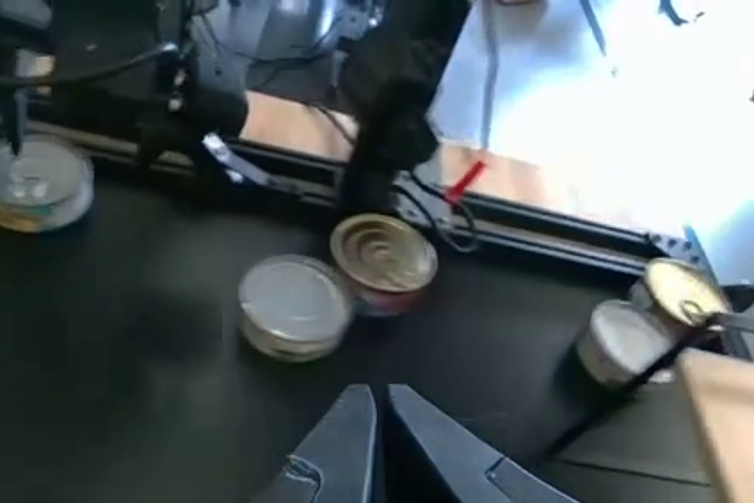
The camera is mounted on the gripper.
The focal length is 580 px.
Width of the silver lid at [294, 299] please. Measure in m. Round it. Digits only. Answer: 0.08
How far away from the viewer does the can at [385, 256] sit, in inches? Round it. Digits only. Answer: 19
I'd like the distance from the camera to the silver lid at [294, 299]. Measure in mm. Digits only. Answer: 445
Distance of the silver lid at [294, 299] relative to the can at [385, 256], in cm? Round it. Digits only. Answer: 9
